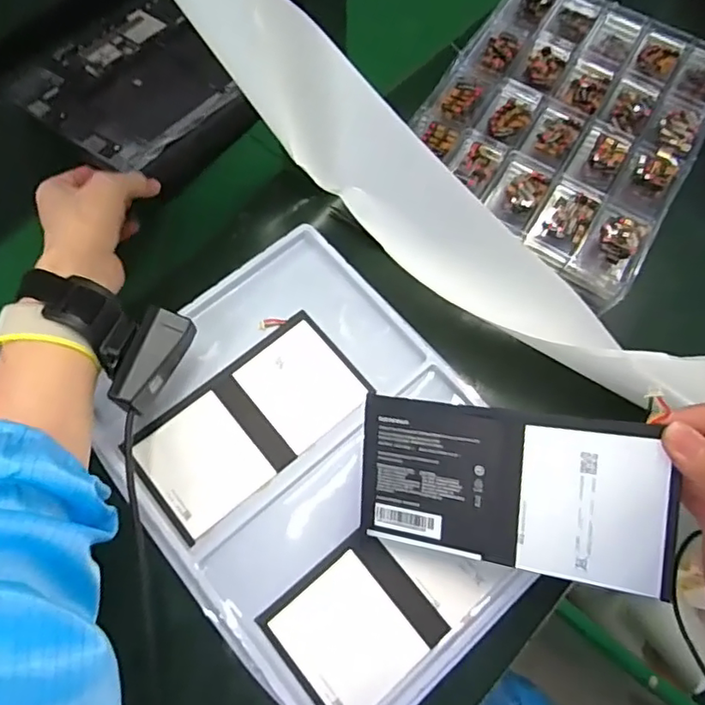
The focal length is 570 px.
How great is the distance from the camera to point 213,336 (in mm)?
457

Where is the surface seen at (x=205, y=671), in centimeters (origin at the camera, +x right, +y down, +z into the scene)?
(-9.7, 21.1, 37.8)

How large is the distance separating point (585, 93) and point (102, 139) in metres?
0.401

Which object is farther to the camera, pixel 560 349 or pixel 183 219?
pixel 183 219

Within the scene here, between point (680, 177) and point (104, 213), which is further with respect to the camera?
point (680, 177)

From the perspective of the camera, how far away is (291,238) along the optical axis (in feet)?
1.579

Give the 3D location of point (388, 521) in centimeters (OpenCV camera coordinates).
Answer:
(2.3, 10.5, 35.8)

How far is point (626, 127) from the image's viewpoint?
468 millimetres

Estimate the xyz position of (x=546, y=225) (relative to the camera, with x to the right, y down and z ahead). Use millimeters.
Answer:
(146, -95, 430)

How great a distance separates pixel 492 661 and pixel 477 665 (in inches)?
0.42

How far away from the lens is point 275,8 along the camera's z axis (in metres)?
0.283

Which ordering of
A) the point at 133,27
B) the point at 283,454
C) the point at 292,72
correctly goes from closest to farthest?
1. the point at 292,72
2. the point at 283,454
3. the point at 133,27

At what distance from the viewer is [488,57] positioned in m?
0.492

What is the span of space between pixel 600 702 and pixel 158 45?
1.038 metres

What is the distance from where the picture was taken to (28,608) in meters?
0.255

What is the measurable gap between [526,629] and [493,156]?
13.74 inches

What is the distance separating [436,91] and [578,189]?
0.143 metres

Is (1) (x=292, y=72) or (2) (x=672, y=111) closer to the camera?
(1) (x=292, y=72)

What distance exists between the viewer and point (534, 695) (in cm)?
47.1

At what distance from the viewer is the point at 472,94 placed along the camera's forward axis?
1.558 ft

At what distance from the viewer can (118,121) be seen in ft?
1.600

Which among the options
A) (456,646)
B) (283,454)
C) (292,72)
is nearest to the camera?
(292,72)

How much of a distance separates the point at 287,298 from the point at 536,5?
345 millimetres
